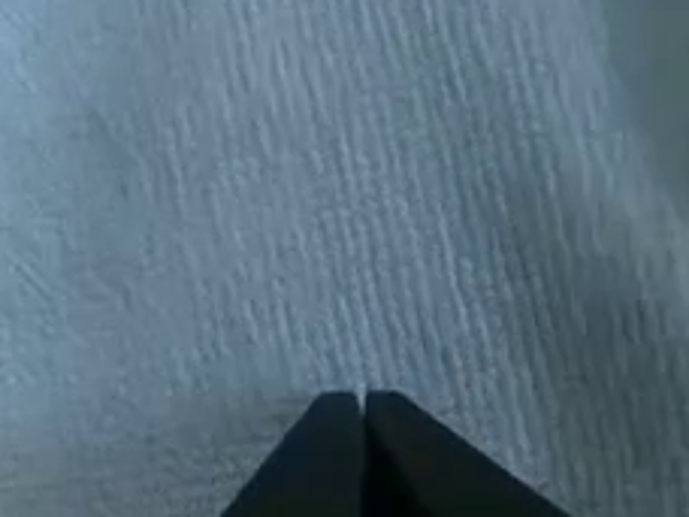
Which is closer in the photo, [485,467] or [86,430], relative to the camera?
[485,467]

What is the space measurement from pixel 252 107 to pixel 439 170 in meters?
0.025

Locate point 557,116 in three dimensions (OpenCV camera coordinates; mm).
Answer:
(26, -18, 124)

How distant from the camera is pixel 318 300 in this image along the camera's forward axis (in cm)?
12.2

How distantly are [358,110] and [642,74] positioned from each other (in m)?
0.036

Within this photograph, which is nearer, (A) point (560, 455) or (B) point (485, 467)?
(B) point (485, 467)

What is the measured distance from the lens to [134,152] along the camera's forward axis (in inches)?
4.98

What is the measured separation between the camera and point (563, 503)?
0.116 m

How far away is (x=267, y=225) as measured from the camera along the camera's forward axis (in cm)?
12.4

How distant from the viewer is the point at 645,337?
118 mm

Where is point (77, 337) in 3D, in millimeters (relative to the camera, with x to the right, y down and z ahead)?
(-34, 10, 122)

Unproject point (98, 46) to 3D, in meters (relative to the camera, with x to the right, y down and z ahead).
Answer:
(-0.033, -0.028, 0.129)

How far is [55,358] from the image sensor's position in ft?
0.400

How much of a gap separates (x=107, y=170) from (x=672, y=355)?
74mm

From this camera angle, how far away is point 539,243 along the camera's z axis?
12.2cm

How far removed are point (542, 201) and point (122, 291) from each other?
5.4 cm

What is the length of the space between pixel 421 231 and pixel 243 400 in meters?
0.030

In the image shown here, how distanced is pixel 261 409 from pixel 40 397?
2.8cm

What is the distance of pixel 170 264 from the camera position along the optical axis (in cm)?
12.3

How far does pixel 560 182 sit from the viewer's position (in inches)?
4.83
